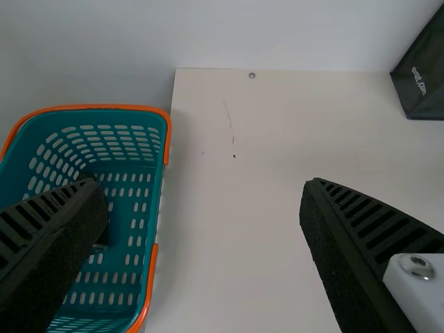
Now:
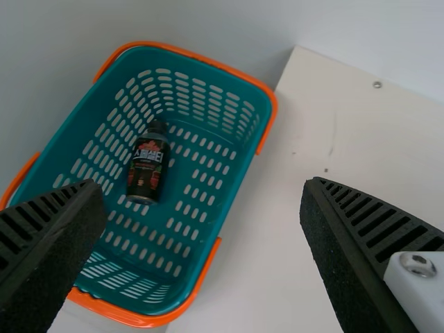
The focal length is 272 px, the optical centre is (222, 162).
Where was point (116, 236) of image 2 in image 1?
[80, 294]
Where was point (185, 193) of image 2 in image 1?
[132, 227]
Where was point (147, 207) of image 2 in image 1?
[101, 254]
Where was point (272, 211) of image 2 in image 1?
[201, 207]
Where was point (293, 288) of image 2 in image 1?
[240, 261]
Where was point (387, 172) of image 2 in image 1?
[282, 138]
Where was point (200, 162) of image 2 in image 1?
[137, 195]
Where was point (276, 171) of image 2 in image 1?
[193, 173]
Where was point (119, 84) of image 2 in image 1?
[29, 154]
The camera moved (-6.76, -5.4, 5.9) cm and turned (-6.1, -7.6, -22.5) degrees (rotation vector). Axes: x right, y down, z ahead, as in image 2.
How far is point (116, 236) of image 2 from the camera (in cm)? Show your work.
Match in image 1: (80, 294)
Lens distortion: small
With the camera's turn undone = (80, 294) rotated by (6.1, 7.6, 22.5) degrees = (96, 203)
Disparity in y = 203 - 236 = -33 px
Pixels from centre = 203 - 162 = 41 px
Depth = (focal length × move down - pixels from centre × move ahead) / disparity = (272 × (-5.4) - 41 × 5.9) / (-33) = (-1468.8 - 241.9) / (-33) = -1710.7 / (-33) = 51.8 cm
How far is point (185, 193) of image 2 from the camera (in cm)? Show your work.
Match in image 1: (132, 227)
Lens distortion: small
With the camera's turn undone = (132, 227) rotated by (6.1, 7.6, 22.5) degrees = (159, 166)
Disparity in y = 166 - 193 = -27 px
Pixels from centre = 166 - 162 = 4 px
Depth = (focal length × move down - pixels from centre × move ahead) / disparity = (272 × (-5.4) - 4 × 5.9) / (-27) = (-1468.8 - 23.6) / (-27) = -1492.4 / (-27) = 55.3 cm
